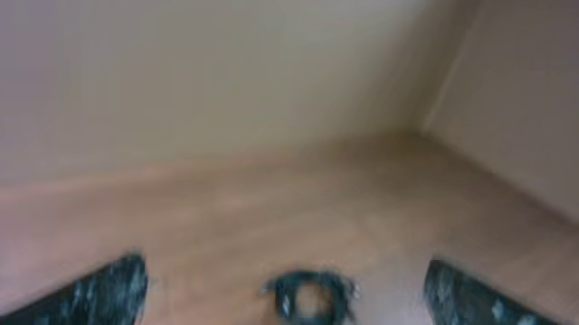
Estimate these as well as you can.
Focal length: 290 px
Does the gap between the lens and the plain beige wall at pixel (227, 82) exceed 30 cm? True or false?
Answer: True.
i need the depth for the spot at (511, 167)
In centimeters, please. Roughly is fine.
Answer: 84 cm.
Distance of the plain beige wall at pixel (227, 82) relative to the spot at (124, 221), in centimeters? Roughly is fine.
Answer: 32 cm.
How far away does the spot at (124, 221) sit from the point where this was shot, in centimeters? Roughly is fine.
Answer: 46 cm.
